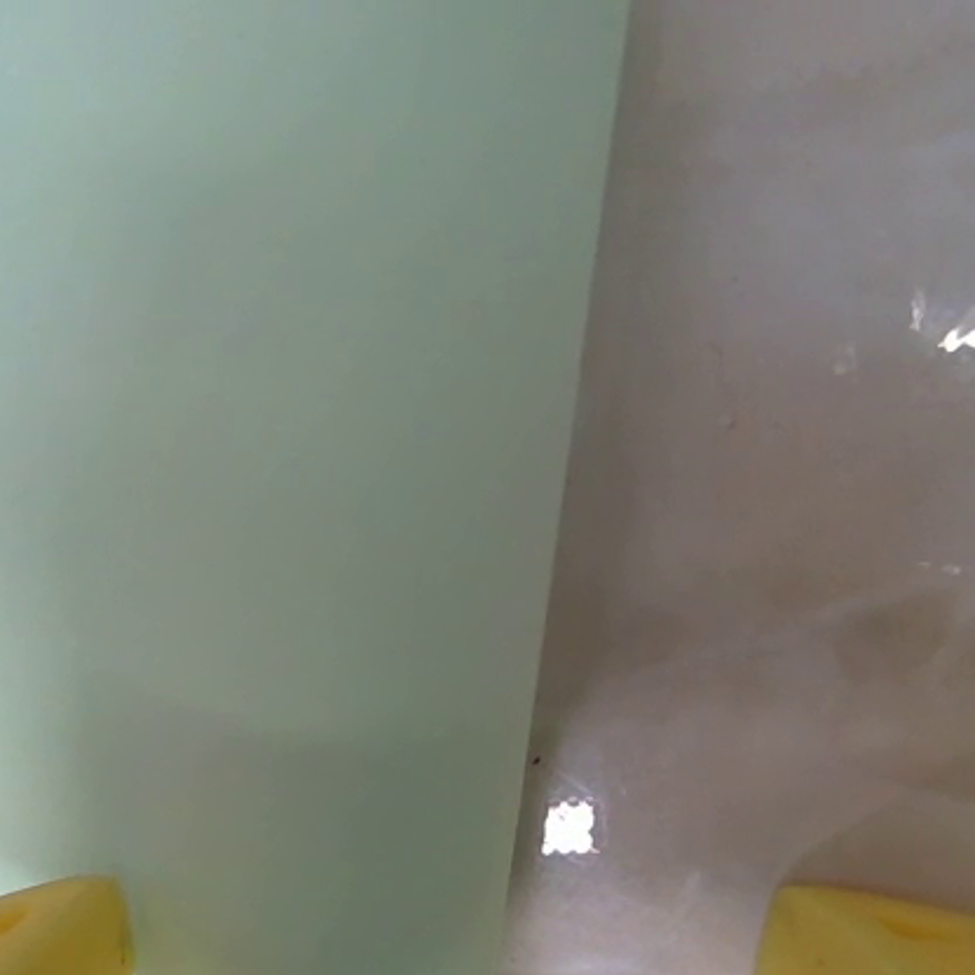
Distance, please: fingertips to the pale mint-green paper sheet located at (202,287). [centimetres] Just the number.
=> 6.6
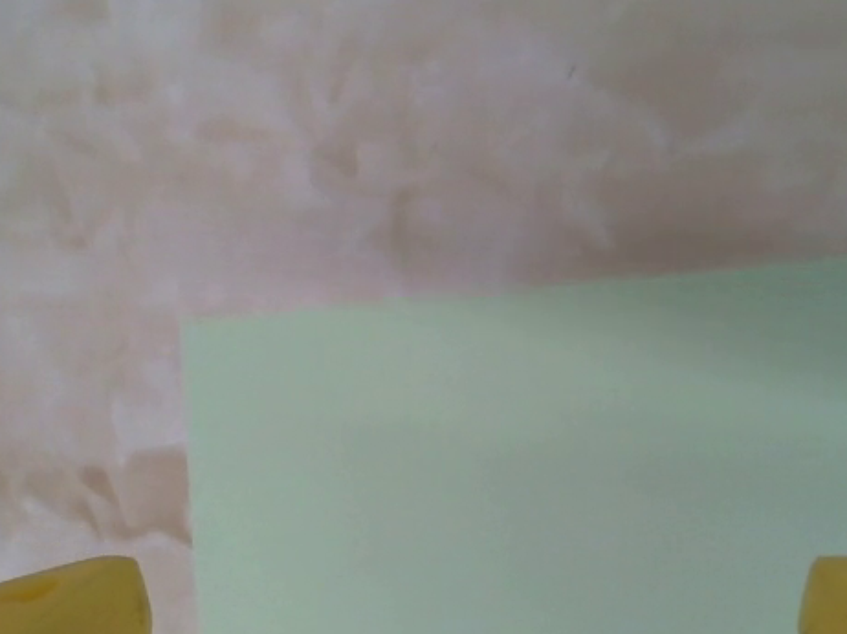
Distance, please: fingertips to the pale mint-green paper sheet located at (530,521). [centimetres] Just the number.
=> 8.7
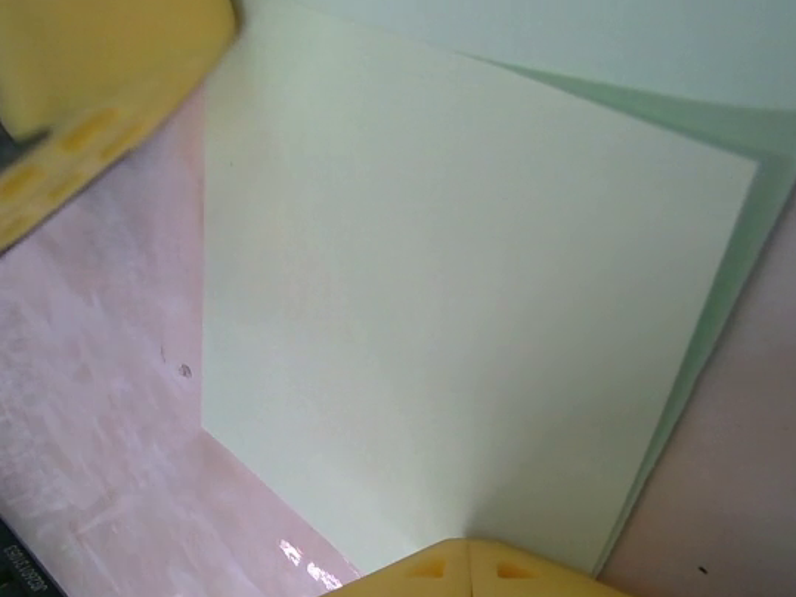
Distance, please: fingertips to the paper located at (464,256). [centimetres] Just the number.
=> 5.0
